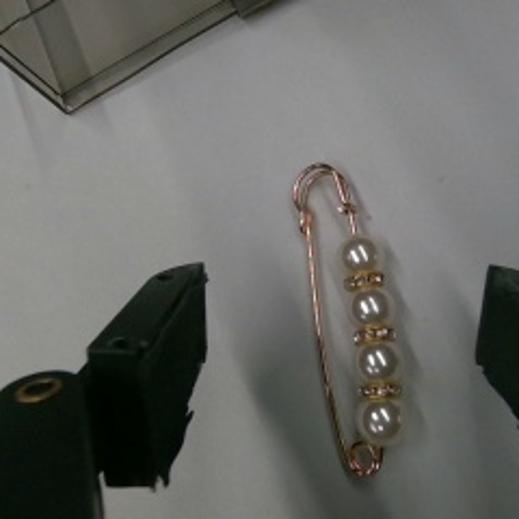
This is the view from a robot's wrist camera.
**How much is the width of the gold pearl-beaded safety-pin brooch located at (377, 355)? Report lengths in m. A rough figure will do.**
0.02

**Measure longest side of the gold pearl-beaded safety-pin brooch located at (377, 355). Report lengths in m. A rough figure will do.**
0.08

